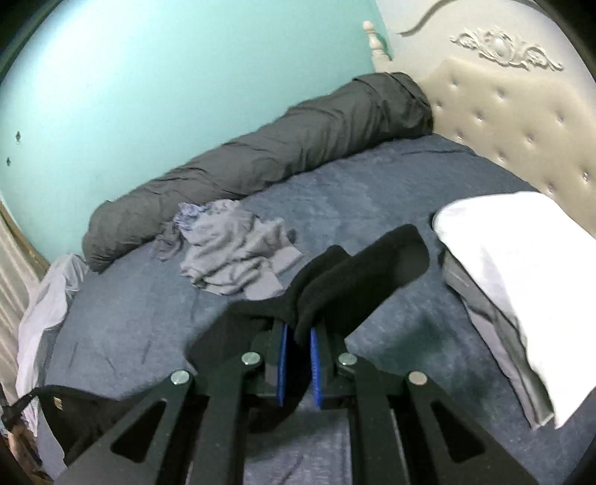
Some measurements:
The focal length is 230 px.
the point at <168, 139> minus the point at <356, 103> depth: 198 mm
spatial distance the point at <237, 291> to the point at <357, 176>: 505 mm
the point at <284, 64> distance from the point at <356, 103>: 420 mm
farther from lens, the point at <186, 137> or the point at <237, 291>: the point at <186, 137>
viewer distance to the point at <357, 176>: 690 mm
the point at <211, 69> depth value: 727 mm
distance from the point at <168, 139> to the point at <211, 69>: 398 mm
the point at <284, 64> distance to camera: 774 mm
